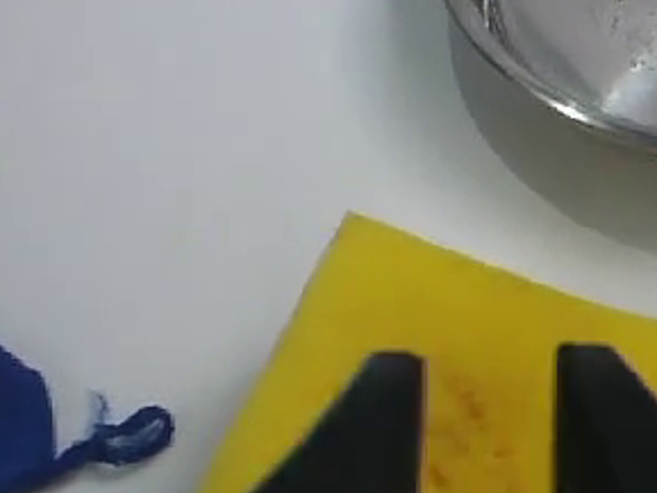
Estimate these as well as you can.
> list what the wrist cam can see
A shiny metal container, a flat yellow sheet or cloth with reddish-brown marks, part of a blue item with a loop, and two dark gripper fingers, over a white surface.
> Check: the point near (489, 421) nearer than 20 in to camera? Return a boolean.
true
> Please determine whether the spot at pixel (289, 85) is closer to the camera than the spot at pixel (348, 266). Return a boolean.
false
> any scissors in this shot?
No, none in view.
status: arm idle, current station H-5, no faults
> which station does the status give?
The status gives station H-5.
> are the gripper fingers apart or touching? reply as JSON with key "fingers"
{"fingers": "apart"}
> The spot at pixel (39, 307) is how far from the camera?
That's 16.5 in.
